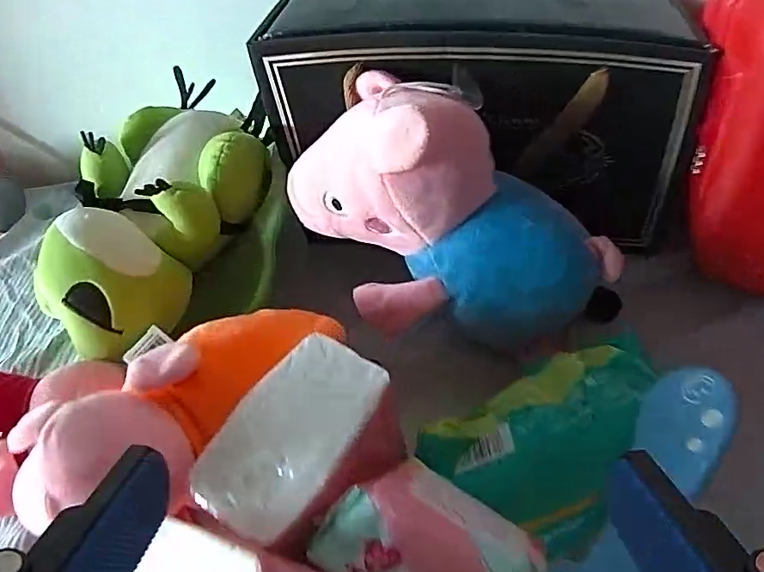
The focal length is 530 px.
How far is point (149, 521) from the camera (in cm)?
9.9
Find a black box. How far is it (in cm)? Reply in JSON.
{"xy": [524, 34], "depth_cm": 25.7}
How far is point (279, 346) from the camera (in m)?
0.25
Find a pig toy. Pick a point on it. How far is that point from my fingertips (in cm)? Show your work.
Where the fingertips would meet: pixel (387, 445), depth ~ 12.9 cm
Pig toy: pixel (400, 174), depth ~ 24.9 cm
Forward = object depth - fingertip depth = 24.9 - 12.9 = 12.0 cm
Right of the fingertips ~ 0.7 cm
Down from the fingertips ~ -9.6 cm
Distance = sqrt(forward**2 + right**2 + down**2) = sqrt(12.0**2 + 0.7**2 + (-9.6)**2) = 15.4 cm
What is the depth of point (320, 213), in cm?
29.9
